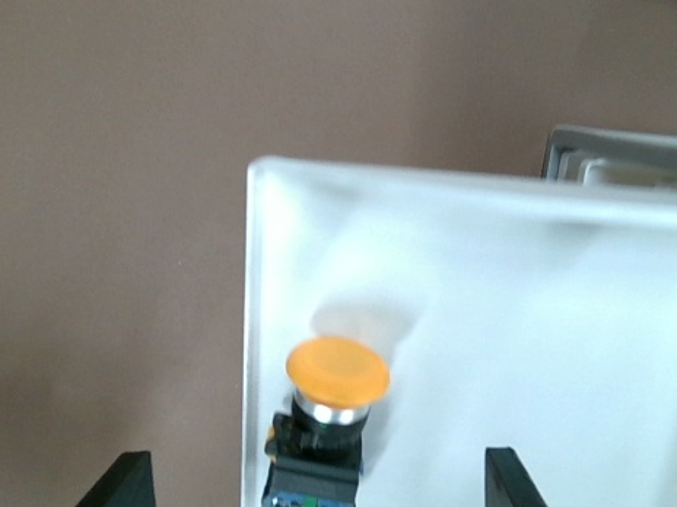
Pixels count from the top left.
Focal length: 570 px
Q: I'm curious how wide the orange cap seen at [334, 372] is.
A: approx. 3.8 cm
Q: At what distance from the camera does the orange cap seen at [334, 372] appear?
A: approx. 21.0 cm
